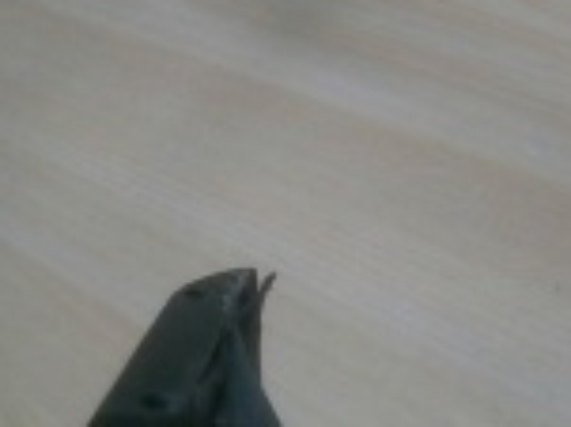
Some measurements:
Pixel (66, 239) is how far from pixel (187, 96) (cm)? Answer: The distance from pixel (187, 96) to pixel (66, 239) is 5.9 centimetres.
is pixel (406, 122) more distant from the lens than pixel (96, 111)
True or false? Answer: False
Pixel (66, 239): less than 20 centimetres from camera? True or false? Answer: False
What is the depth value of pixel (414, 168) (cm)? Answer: The image puts pixel (414, 168) at a depth of 21.9 centimetres.
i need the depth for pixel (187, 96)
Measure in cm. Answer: Pixel (187, 96) sits 26.8 centimetres from the camera.
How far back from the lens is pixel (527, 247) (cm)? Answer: Judging by eye, pixel (527, 247) is 19.4 centimetres from the camera.
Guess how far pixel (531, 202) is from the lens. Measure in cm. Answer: From where the picture was taken, pixel (531, 202) is about 20.0 centimetres away.
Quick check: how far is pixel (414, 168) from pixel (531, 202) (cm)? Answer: Pixel (531, 202) lies at a distance from pixel (414, 168) of about 3.4 centimetres.
